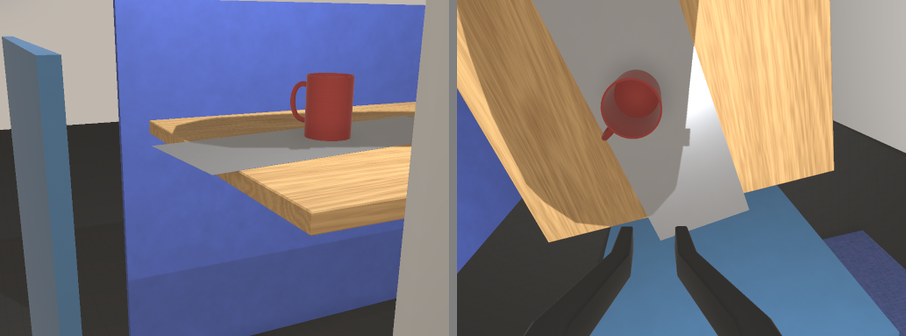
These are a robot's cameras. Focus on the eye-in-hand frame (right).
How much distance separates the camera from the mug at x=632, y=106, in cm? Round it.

~49cm.

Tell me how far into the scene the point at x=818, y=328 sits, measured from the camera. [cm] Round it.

~57cm.

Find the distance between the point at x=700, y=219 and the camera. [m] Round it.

~0.61m.

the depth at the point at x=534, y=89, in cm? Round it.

~47cm.

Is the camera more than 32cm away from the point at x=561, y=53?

Yes.

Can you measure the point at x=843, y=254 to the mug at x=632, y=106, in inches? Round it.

~61in.

